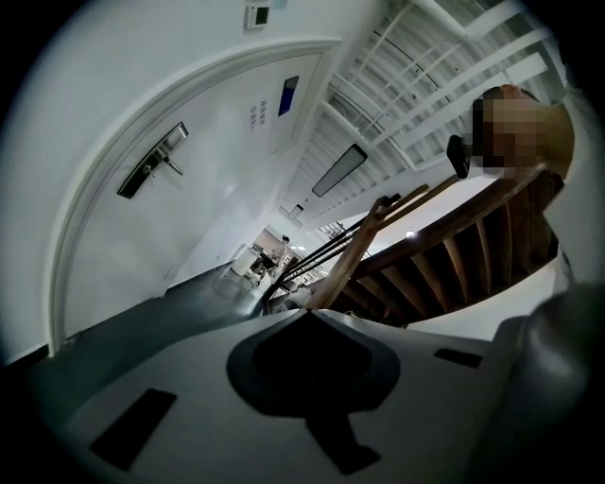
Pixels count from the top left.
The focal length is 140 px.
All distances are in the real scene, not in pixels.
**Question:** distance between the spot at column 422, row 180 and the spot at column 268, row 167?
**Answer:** 5.1 feet

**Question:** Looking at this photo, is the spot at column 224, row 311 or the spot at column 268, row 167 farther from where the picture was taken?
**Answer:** the spot at column 224, row 311

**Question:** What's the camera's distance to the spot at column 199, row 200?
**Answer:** 2.6 feet

